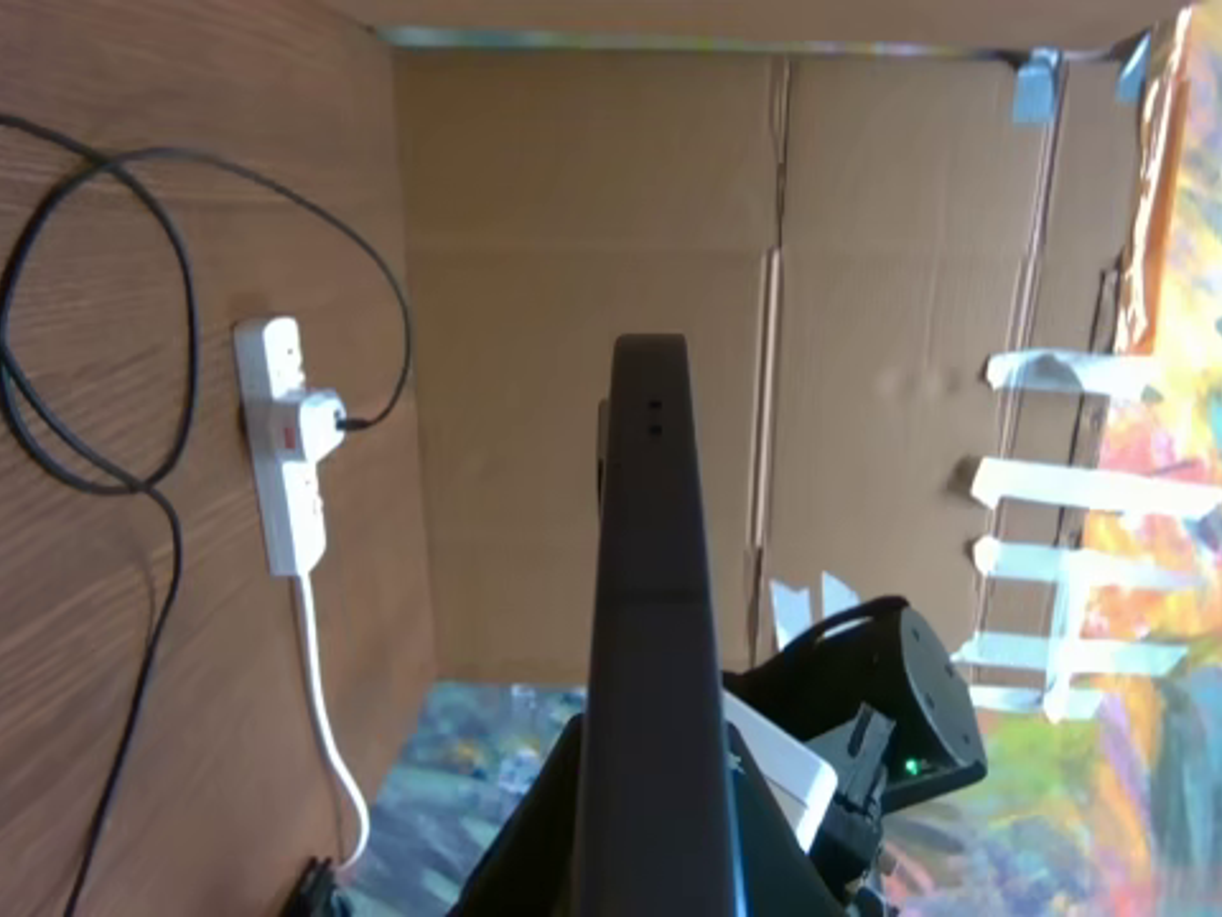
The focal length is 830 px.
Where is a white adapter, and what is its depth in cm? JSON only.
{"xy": [291, 416], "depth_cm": 62.2}
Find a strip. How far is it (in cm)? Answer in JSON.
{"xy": [1032, 482], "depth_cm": 105.9}
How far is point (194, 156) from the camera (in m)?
0.56
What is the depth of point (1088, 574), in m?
1.11
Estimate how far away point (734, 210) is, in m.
0.97
